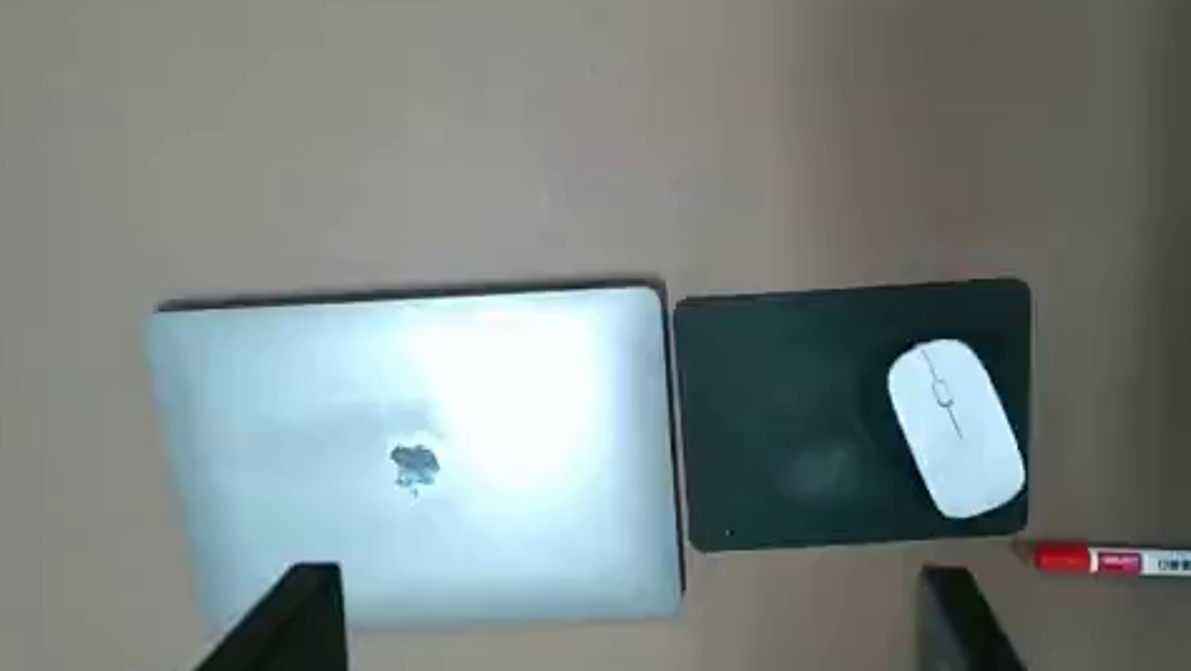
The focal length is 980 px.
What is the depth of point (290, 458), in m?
0.587
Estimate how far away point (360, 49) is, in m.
0.543
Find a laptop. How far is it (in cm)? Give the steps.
Position in the image: (453, 448)
Edge pixels: (172, 471), (671, 450)
Apparent size = sqrt((671 - 172)**2 + (471 - 450)**2) = 499 px
Real size ~ 30.6 cm
Depth = focal length * real size / apparent size = 980 * 30.6 / 499 = 60.1 cm
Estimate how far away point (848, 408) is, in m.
0.581
